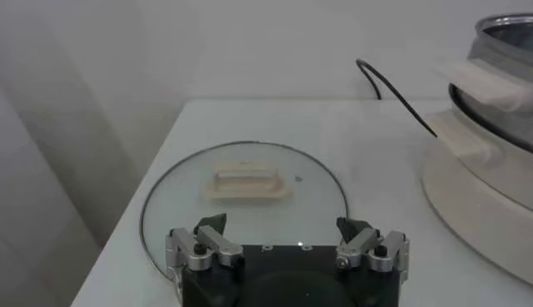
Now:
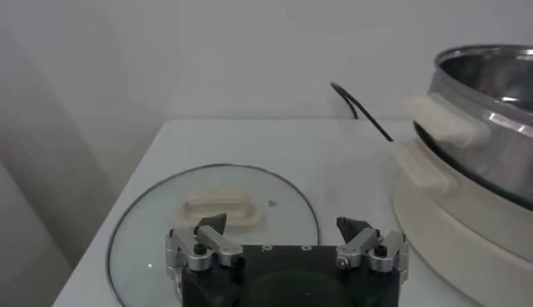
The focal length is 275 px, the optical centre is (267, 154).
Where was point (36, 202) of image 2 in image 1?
[64, 182]
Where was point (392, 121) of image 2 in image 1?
[418, 102]
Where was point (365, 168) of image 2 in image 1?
[391, 147]
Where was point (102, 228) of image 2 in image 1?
[133, 200]
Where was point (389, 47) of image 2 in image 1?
[418, 23]
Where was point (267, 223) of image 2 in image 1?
[295, 197]
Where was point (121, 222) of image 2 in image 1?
[151, 194]
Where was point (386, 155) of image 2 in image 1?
[412, 134]
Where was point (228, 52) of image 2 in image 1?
[252, 30]
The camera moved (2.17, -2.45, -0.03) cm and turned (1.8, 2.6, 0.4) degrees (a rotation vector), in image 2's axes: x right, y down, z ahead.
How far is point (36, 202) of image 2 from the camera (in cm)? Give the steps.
Same point in image 1: (64, 182)
Lens distortion: small
Corrected for the turn = (64, 182) rotated by (-1.8, -2.6, -0.4) degrees = (43, 193)
Shift in y = 193 − 202 = -9 px, too small to triangulate
Depth ≈ 76.8 cm
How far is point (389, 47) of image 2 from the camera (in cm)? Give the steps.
Same point in image 1: (418, 23)
Lens distortion: small
Corrected for the turn = (418, 23) rotated by (-1.8, -2.6, -0.4) degrees = (399, 35)
Shift in y = 35 − 47 = -12 px
Pixels from centre = 35 − 154 = -119 px
Depth = (focal length × move down − pixels from centre × move ahead) ÷ shift = (275 × (-2.45) − (-119) × (-0.03)) ÷ (-12) = (-673.75 − 3.57) ÷ (-12) = -677.32 ÷ (-12) = 56.4 cm
